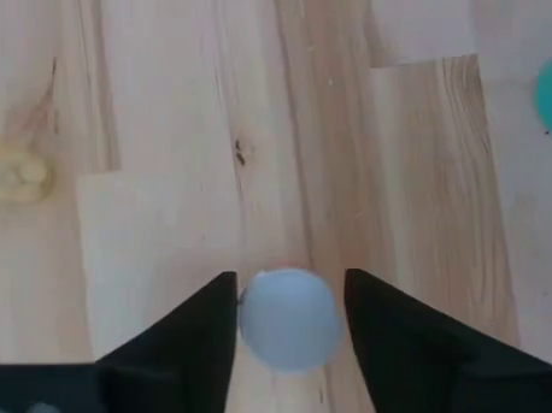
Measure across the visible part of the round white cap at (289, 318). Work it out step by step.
True size ≈ 2.6 cm
Opposite edges: (289, 269), (289, 371)
Size in pixels = 371 − 269 = 102 px
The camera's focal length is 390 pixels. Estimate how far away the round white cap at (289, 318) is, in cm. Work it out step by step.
Depth = focal length × true size / size in pixels = 390 × 2.6 / 102 = 9.9 cm
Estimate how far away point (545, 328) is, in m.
0.152
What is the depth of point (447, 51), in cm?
16.1
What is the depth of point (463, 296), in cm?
15.6
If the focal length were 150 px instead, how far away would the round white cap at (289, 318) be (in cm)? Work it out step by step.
Depth = focal length × true size / size in pixels = 150 × 2.6 / 102 = 3.8 cm
